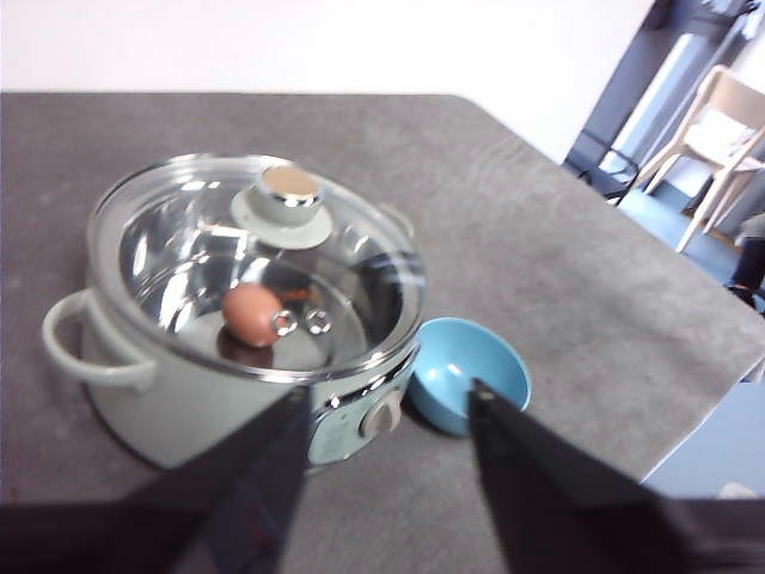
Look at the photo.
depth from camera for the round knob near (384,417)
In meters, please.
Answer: 0.377 m
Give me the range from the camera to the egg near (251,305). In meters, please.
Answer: 0.419 m
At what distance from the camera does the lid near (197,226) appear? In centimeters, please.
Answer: 43.0 cm
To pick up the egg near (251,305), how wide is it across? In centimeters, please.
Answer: 3.9 cm
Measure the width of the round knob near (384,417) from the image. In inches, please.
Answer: 1.4 in
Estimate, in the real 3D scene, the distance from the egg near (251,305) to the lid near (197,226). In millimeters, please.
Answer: 78 mm
